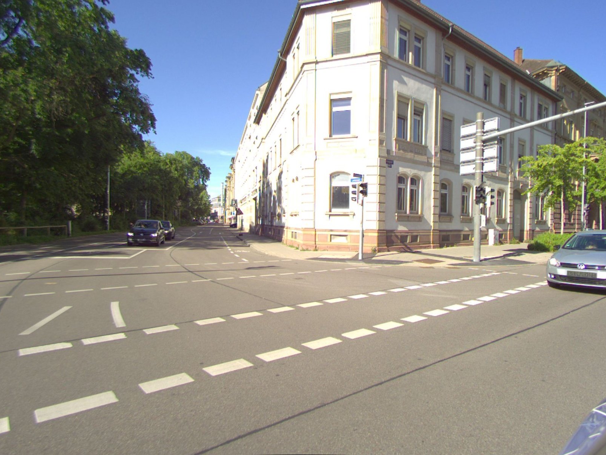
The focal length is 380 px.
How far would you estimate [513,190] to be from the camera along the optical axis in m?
27.4

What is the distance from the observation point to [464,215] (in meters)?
23.4

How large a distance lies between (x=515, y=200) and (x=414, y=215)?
12675 mm

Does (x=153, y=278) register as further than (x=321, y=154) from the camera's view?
No

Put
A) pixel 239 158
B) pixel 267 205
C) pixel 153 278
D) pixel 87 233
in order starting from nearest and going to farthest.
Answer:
pixel 153 278 → pixel 87 233 → pixel 267 205 → pixel 239 158

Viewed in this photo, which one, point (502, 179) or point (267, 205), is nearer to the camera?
point (502, 179)

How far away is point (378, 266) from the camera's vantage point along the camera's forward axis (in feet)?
44.3

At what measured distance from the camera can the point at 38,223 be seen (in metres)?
24.4

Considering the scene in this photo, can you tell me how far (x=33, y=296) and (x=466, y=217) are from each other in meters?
22.4

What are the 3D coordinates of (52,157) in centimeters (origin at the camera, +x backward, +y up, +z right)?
(-2546, 454, -1699)

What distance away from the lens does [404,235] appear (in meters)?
19.5

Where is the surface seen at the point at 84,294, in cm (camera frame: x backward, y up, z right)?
(-748, -127, -434)

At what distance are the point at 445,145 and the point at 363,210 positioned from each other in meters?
9.14

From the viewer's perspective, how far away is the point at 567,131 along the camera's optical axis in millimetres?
34512

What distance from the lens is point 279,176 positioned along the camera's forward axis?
28.5 m

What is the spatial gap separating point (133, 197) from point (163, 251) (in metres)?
30.0

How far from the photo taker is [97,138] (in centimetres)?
2499

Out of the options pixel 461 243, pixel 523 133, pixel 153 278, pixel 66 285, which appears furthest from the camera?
pixel 523 133

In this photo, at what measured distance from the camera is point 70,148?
24163 millimetres

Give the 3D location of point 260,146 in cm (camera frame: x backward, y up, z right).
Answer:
(-4050, 843, -464)

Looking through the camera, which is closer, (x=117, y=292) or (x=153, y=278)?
(x=117, y=292)

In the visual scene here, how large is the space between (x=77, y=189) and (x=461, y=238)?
31406 mm

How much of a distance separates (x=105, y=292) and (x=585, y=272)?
34.9 ft
